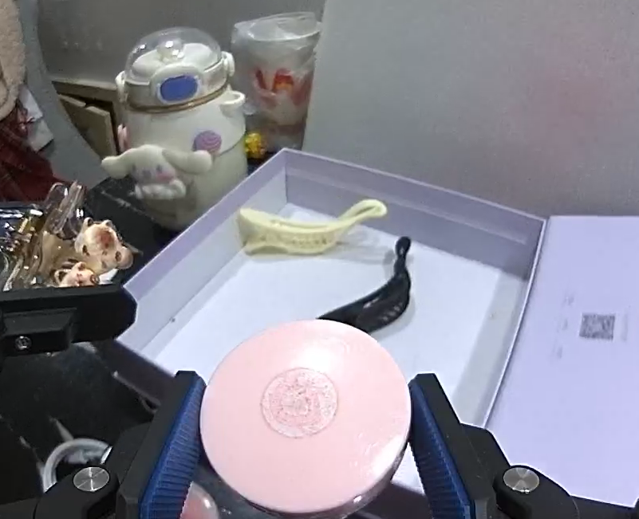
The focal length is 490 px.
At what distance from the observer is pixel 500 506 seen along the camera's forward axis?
73 mm

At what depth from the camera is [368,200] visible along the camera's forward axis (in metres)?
0.369

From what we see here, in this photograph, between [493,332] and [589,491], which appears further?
[493,332]

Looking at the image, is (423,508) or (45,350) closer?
(45,350)

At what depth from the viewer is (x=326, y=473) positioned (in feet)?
0.319

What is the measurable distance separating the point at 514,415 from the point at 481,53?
254mm

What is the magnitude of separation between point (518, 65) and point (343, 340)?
0.923ft

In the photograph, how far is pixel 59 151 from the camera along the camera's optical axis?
0.918 meters

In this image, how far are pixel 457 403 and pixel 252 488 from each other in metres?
0.210

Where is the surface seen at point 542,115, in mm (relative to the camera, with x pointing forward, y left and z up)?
(311, -158, 101)

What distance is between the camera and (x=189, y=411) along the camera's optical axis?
10.2cm

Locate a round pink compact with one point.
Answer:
[305,419]

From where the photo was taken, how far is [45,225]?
0.145m

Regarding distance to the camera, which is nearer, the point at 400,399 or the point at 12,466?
the point at 400,399

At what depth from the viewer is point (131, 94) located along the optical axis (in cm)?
33.3

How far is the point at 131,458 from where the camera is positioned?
8.3 centimetres

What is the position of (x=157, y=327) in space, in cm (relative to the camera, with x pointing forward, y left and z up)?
(32.2, 11.1, -4.7)

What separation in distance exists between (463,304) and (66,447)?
277mm
